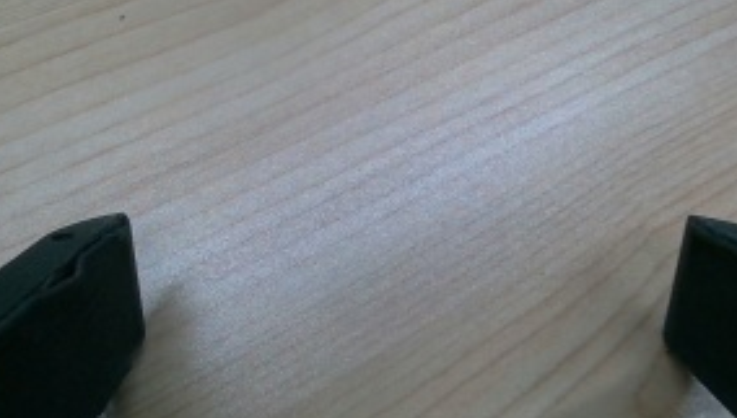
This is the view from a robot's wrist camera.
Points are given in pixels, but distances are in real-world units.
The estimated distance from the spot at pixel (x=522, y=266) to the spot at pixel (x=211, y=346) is 57 millimeters.
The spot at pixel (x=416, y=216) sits 107 millimeters from the camera.
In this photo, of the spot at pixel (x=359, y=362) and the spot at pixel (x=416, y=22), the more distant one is the spot at pixel (x=416, y=22).
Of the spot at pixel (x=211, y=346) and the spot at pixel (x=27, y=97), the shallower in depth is the spot at pixel (x=211, y=346).
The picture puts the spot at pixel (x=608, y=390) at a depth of 95 millimeters.
